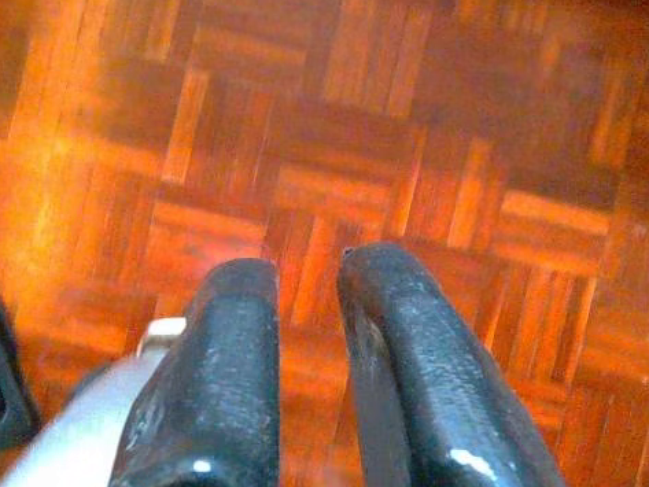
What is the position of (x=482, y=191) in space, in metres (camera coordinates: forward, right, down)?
(0.681, 0.190, -0.064)

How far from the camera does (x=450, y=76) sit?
0.671 m

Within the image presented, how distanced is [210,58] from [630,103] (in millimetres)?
519

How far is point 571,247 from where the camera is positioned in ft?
2.293

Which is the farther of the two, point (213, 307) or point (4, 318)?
point (4, 318)

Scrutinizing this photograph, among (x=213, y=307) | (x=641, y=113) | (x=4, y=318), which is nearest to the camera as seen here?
(x=213, y=307)

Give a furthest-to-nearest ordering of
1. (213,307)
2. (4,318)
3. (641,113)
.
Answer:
(641,113) > (4,318) > (213,307)

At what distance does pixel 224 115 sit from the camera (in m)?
0.639

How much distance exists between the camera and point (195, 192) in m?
0.638

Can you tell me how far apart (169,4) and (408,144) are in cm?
32.9

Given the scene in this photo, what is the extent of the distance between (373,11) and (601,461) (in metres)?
0.624

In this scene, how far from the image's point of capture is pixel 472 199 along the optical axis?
0.680 m

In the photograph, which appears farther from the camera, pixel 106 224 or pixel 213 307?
pixel 106 224

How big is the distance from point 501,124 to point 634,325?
0.303 m

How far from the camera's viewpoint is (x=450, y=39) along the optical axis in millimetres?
671

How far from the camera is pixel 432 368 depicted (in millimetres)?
62

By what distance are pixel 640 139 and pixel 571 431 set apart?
37.3 cm

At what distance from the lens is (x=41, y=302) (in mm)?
621

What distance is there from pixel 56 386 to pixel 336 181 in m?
0.417

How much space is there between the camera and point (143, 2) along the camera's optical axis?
621mm

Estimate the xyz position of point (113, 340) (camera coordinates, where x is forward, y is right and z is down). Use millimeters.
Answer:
(632, -255, 117)

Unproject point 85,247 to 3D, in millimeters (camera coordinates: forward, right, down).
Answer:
(624, -286, 5)

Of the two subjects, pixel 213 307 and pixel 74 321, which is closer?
pixel 213 307
